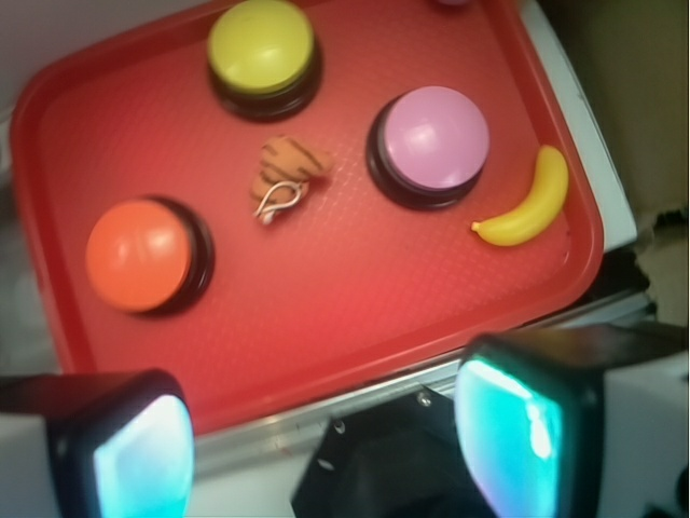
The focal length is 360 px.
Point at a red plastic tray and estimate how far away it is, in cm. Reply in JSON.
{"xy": [360, 286], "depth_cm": 26.1}
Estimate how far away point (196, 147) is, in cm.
26.7
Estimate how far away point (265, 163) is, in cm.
22.9
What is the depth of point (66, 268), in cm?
25.8
